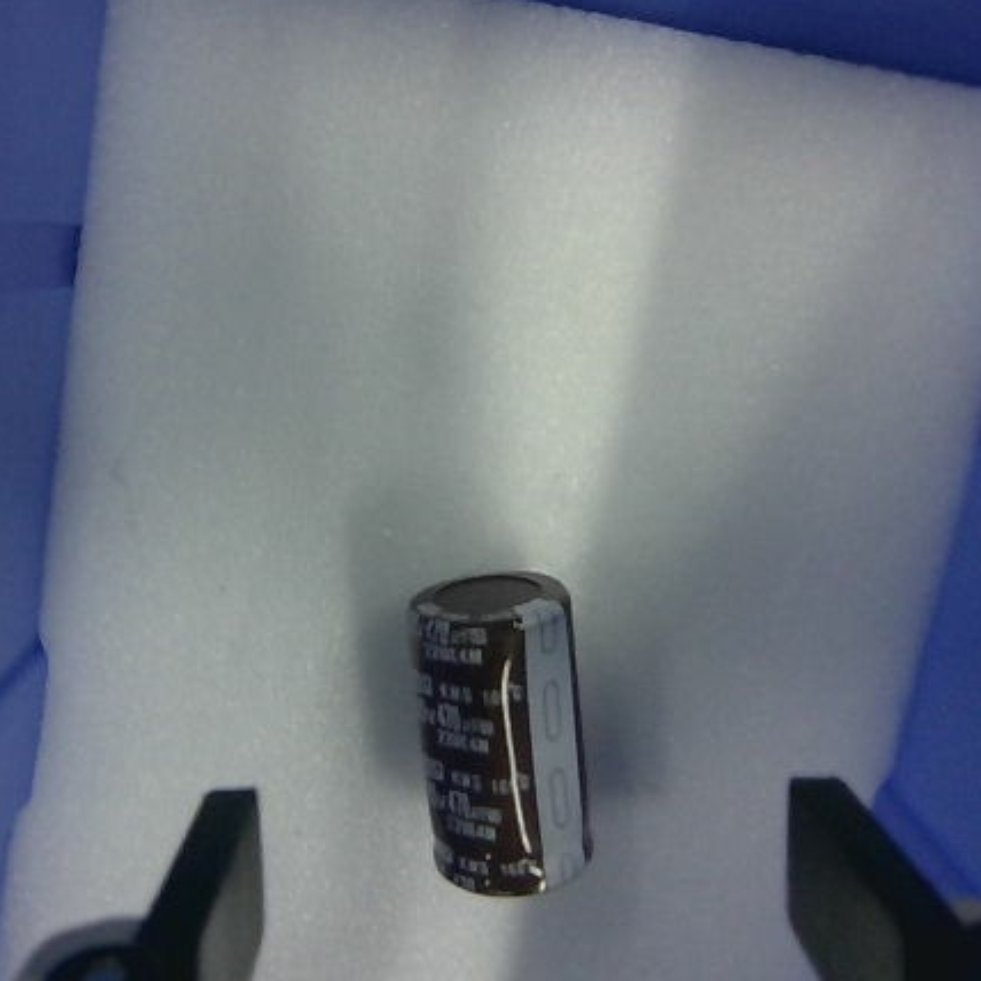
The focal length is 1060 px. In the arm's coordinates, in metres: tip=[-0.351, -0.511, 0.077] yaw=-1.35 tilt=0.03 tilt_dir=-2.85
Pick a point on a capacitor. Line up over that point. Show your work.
Capacitor: at (489, 636)
Where the gripper would land: (505, 720)
Gap right in the image: about -0.003 m
Gap up in the image: about 0.016 m
Image right, in the arm's axes = (cos(yaw), sin(yaw)) = (cos(-1.35), sin(-1.35)) = (0.219, -0.976)
Image up, in the arm's axes = (-sin(yaw), cos(yaw)) = (0.976, 0.219)
Move = gap right * image right + gap up * image up = -0.003 * (0.219, -0.976) + 0.016 * (0.976, 0.219) = (0.015, 0.006) m
Goal = tip + move = (-0.351, -0.511) + (0.015, 0.006) = (-0.336, -0.505) m
Length of the move = sqrt(0.015^2 + 0.006^2) = 0.016 m
Lined up before the move (within 0.02 m)? 0.016 < 0.02, so yes
